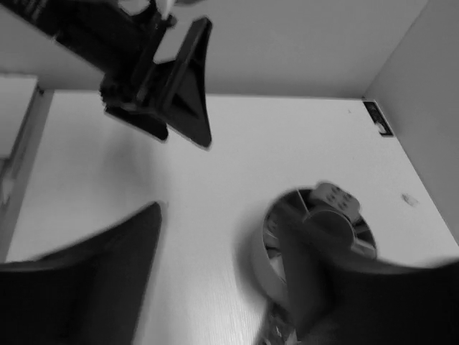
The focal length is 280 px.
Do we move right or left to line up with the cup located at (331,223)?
right
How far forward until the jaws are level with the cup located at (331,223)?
about 3.9 inches
